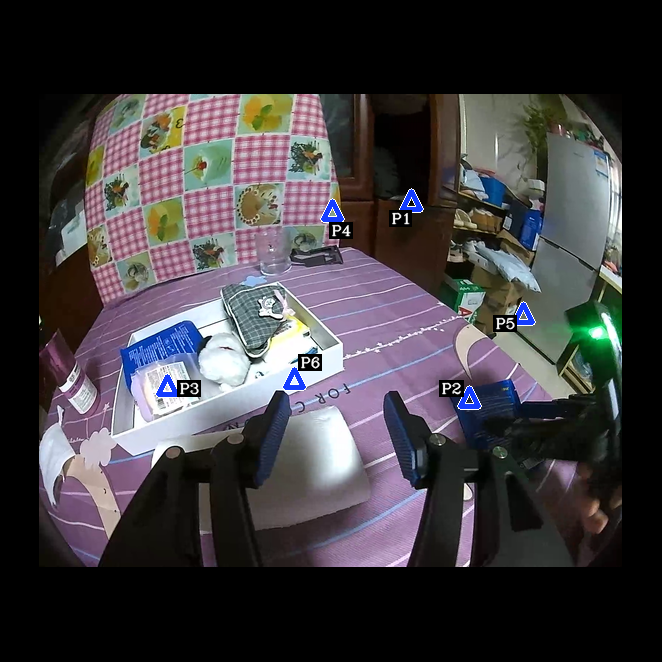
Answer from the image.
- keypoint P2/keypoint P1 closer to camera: keypoint P2
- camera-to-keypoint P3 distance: 17.9 cm
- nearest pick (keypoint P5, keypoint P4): keypoint P4
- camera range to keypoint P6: 21.3 cm
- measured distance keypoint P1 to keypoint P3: 77.2 cm
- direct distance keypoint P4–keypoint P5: 148.4 cm
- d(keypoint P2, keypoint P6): 19.3 cm
